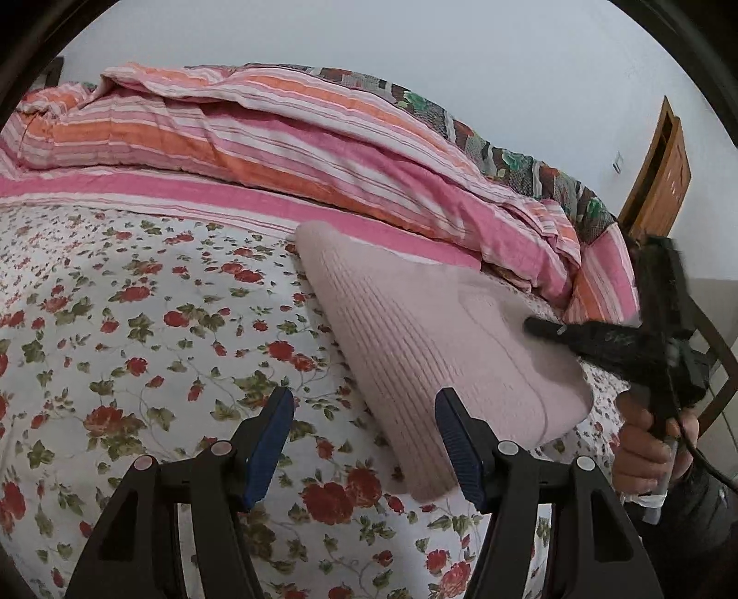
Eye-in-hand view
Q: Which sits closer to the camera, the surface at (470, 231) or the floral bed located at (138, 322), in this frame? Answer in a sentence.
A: The floral bed located at (138, 322) is closest.
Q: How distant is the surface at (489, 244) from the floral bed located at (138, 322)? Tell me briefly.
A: Best guess: 0.501 m.
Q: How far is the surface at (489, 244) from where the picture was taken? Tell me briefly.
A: Depth: 0.452 m.
